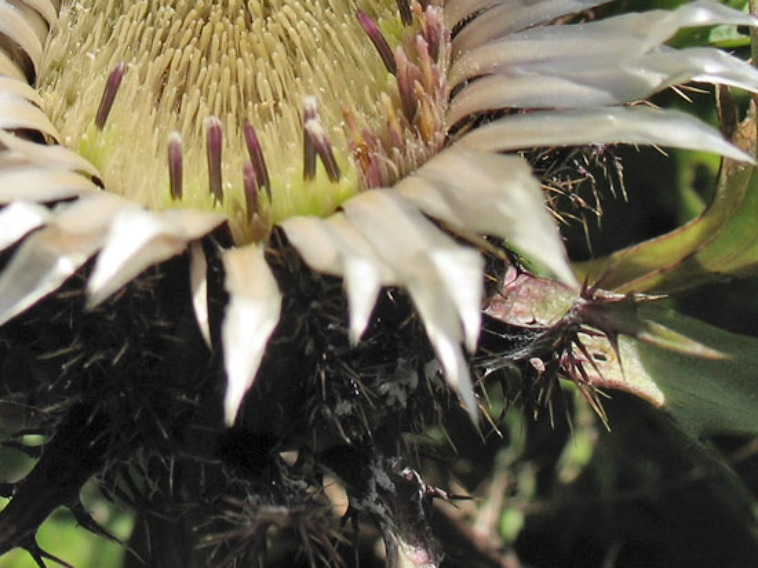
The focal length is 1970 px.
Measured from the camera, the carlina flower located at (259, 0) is 168 mm away.
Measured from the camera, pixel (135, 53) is 166 mm away.
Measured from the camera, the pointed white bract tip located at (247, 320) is 134 mm away.
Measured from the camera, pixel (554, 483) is 204 mm away.
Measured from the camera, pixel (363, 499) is 147 mm away.
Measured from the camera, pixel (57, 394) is 148 mm away.
